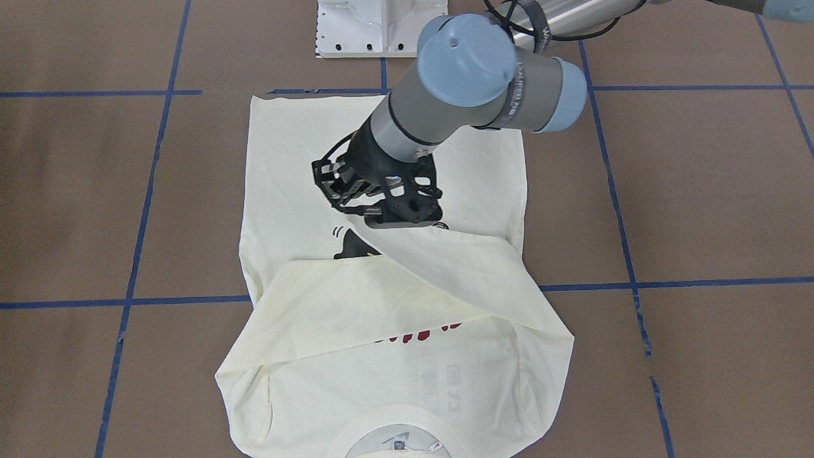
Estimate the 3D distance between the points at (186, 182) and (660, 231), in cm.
81.3
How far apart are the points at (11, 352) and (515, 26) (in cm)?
83.7
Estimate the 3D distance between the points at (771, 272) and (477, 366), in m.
0.528
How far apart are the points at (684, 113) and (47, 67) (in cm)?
120.6
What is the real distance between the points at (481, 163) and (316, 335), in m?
0.407
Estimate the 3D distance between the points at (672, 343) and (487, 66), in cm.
60.0
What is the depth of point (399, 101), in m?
0.504
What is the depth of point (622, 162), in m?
0.964
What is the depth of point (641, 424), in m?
0.763
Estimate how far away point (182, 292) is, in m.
0.818
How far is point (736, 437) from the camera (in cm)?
76.9
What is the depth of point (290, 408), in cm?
75.3
